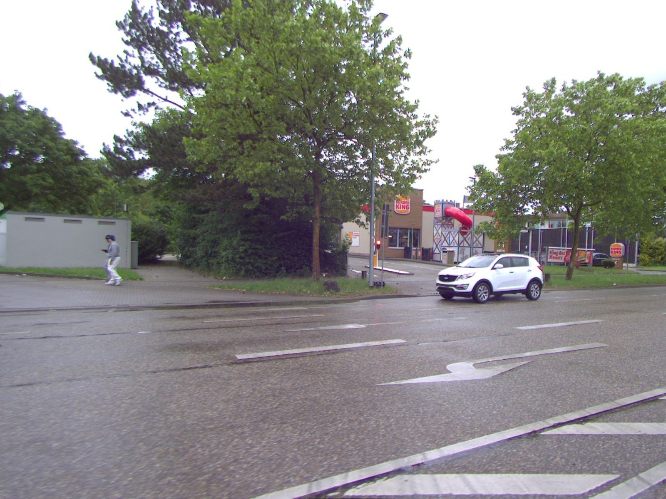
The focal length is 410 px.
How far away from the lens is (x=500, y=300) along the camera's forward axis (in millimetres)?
12695

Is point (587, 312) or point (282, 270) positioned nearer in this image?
point (587, 312)

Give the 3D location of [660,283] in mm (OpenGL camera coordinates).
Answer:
(17049, -1726, -20630)

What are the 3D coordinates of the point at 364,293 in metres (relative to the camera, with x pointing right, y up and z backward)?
(1.16, -1.54, -14.76)

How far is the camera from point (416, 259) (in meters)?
32.6

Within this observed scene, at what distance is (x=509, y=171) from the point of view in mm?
24006

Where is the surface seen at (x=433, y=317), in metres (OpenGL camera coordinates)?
(2.33, -1.50, -9.37)

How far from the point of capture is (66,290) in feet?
43.0

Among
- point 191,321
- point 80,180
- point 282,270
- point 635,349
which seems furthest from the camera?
point 80,180

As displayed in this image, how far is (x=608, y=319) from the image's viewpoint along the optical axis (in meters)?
9.11

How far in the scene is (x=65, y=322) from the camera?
27.4ft

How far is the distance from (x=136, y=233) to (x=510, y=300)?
2484 cm

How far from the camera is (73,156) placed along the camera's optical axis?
29128 millimetres

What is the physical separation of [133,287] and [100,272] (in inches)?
168

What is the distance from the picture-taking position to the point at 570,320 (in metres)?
8.94

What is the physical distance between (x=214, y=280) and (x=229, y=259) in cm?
261

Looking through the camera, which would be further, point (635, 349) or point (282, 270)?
point (282, 270)

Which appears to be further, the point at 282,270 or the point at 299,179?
the point at 282,270

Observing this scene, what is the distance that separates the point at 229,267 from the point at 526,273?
41.1ft

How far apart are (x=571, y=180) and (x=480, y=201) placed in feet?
15.4

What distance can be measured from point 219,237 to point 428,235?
25080mm

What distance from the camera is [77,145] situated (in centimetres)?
2922

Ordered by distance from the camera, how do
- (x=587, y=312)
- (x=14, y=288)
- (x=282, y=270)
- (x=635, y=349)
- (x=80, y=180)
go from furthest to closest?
(x=80, y=180), (x=282, y=270), (x=14, y=288), (x=587, y=312), (x=635, y=349)
